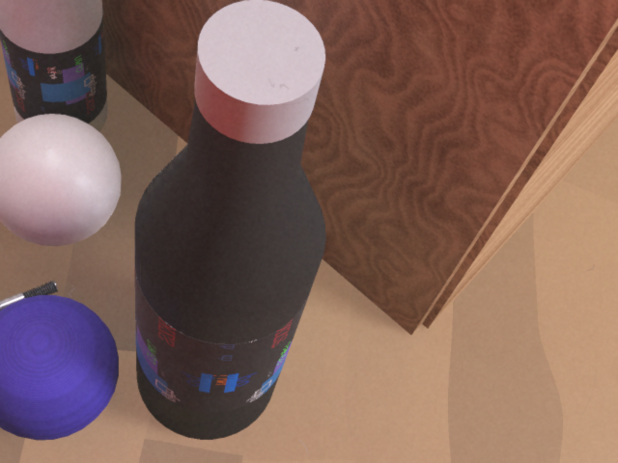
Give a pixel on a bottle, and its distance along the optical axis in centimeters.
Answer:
[231, 227], 28.5 centimeters

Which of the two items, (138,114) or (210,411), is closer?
(210,411)

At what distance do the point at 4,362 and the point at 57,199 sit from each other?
73 millimetres

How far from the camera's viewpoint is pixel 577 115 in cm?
32.6

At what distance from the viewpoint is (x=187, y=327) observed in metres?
0.324

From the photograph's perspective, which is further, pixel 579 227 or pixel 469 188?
pixel 579 227

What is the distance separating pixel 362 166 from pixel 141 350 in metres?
0.109

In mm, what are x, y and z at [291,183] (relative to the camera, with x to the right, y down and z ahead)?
(-5, -13, 280)

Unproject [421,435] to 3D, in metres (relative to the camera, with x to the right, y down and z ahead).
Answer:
(0.049, 0.088, 0.447)

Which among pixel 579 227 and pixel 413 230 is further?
pixel 579 227

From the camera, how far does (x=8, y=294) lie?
44.9cm

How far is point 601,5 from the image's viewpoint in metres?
0.266

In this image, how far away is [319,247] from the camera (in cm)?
31.9

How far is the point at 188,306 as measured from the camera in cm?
31.0

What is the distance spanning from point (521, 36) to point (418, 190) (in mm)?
101

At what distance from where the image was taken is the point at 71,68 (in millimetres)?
432

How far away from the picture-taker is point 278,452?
43.5cm
